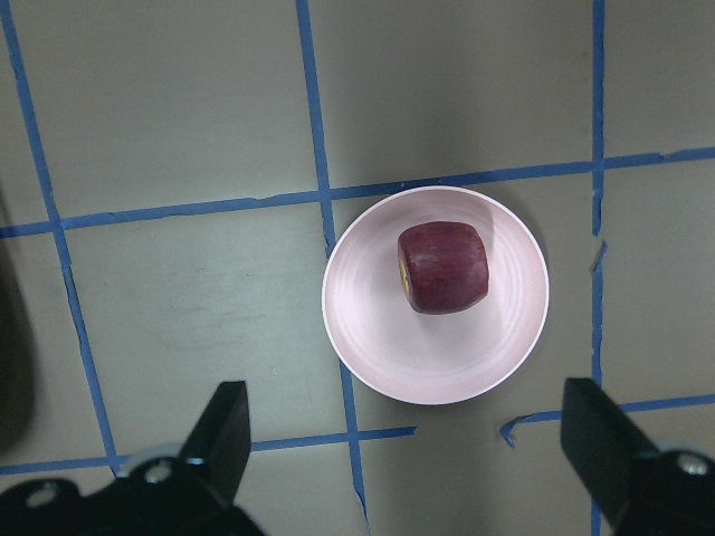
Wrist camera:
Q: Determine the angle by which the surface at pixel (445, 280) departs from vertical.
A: 87°
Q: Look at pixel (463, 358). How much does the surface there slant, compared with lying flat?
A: 18°
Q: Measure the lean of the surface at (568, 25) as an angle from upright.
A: 90°
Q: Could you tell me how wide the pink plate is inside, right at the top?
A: 7.5 inches
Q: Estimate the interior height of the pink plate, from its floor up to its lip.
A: 0.9 inches
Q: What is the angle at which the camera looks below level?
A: 76°
